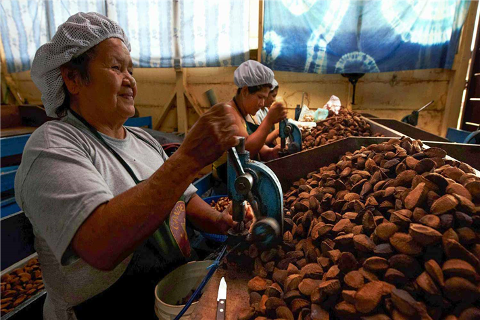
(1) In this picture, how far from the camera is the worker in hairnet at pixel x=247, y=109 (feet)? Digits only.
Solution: 5.6
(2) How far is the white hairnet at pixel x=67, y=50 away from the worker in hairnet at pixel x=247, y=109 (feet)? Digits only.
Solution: 3.4
